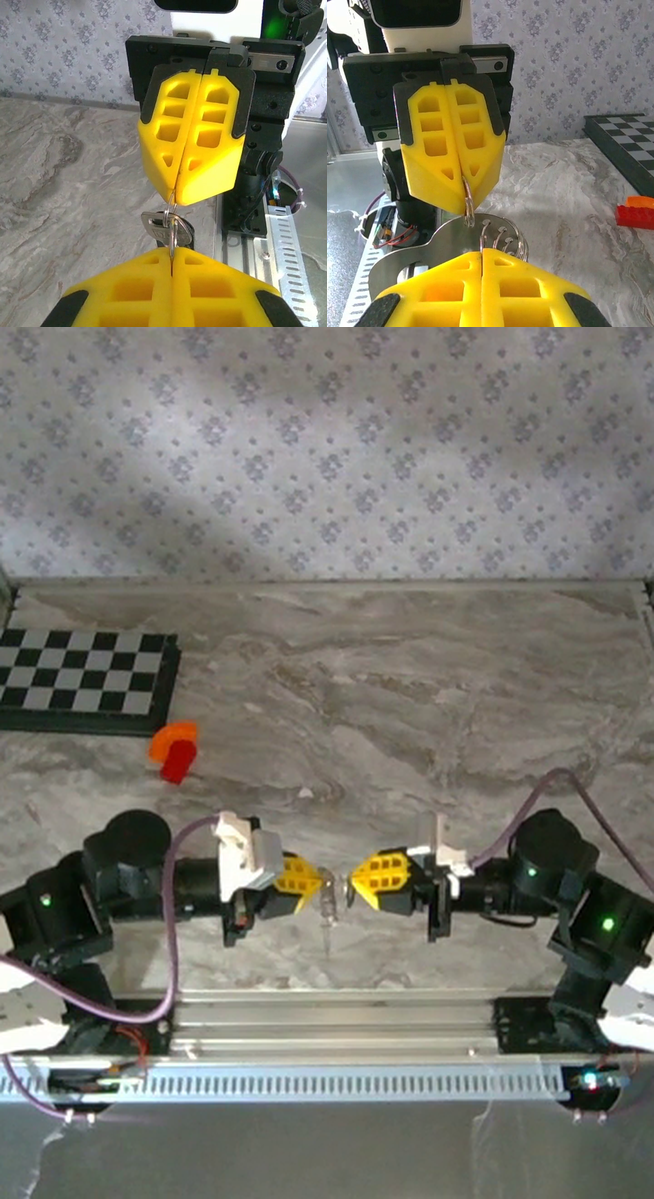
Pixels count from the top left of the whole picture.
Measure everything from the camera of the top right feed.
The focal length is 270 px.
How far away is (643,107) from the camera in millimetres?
806

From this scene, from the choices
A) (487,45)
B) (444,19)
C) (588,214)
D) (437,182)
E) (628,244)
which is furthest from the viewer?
(588,214)

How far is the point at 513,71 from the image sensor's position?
694mm

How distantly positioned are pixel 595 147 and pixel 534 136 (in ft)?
0.576

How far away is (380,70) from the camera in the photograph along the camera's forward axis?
0.142 m

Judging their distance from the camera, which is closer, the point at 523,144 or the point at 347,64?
the point at 347,64

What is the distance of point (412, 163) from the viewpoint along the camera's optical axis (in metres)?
0.119

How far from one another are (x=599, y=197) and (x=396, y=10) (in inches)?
19.89

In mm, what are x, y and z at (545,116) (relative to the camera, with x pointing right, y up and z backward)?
(159, 134, -774)

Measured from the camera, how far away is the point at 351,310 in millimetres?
348

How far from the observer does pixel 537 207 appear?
0.517 meters

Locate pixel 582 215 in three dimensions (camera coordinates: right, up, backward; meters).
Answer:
(0.168, -0.096, -0.496)

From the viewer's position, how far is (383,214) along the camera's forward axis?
51.0cm

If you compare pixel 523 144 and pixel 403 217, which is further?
pixel 523 144

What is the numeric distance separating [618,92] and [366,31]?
2.481ft

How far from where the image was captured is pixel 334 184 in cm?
59.5

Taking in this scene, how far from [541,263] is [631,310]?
125 mm

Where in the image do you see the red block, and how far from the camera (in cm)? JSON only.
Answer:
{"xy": [639, 216], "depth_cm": 46.2}
